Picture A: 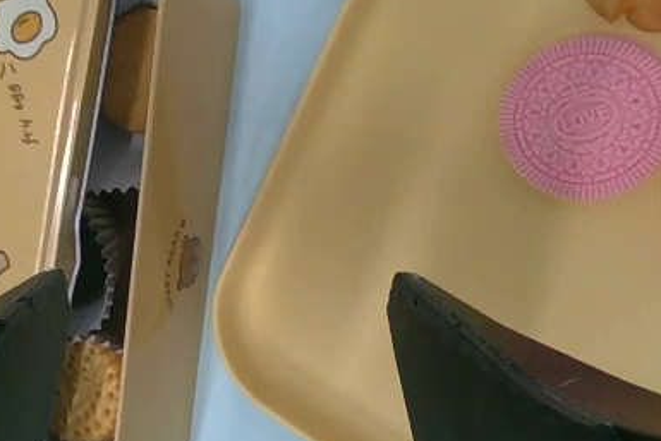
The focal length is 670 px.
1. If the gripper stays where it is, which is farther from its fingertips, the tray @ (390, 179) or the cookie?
cookie
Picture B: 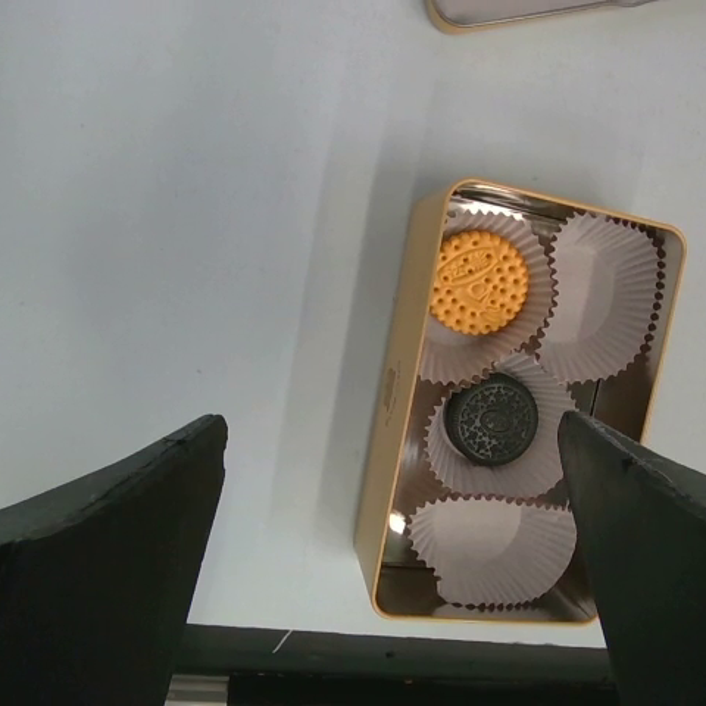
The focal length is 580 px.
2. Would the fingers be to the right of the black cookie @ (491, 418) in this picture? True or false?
false
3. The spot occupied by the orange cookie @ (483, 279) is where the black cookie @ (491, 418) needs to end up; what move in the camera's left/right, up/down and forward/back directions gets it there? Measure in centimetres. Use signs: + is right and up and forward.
-0.7, +6.6, -1.8
